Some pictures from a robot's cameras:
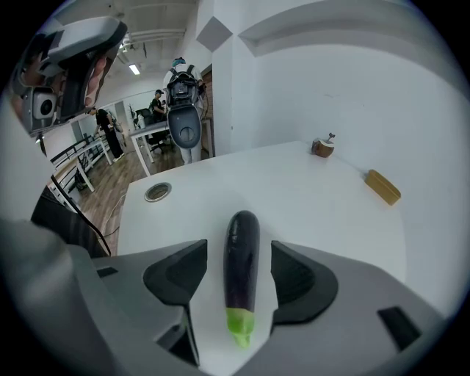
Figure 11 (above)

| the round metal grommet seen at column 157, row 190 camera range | 232 mm |
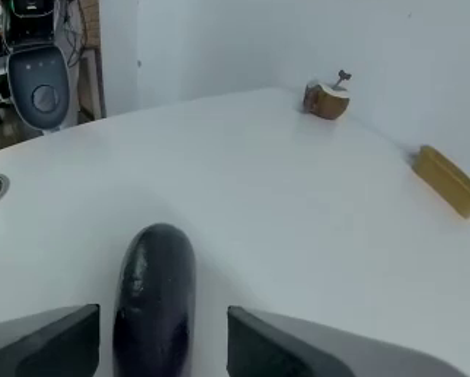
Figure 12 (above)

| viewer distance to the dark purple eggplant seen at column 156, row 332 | 77 mm |
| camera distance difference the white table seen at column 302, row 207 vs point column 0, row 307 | 171 mm |
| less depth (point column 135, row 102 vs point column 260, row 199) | point column 260, row 199 |
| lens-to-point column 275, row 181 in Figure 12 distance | 275 mm |
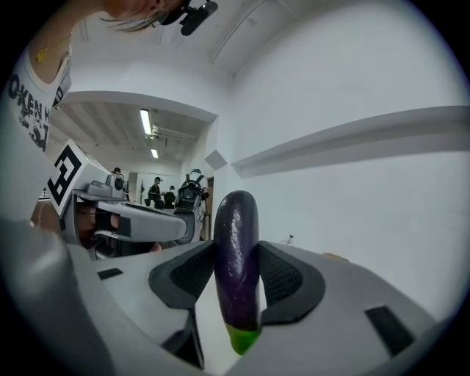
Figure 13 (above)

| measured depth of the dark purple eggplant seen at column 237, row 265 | 86 mm |
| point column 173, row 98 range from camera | 1017 mm |
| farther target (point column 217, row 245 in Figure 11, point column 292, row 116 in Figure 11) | point column 292, row 116 in Figure 11 |
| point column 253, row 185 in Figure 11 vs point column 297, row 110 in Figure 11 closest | point column 253, row 185 in Figure 11 |
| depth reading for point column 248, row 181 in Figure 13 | 1242 mm |
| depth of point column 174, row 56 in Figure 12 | 861 mm |
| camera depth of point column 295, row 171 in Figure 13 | 761 mm |
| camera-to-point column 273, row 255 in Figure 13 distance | 79 mm |
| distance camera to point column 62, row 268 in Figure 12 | 120 mm |
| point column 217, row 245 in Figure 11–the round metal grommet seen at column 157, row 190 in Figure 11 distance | 195 mm |
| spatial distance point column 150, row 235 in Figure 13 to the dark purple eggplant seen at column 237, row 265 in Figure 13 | 92 mm |
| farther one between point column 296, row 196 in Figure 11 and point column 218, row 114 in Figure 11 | point column 218, row 114 in Figure 11 |
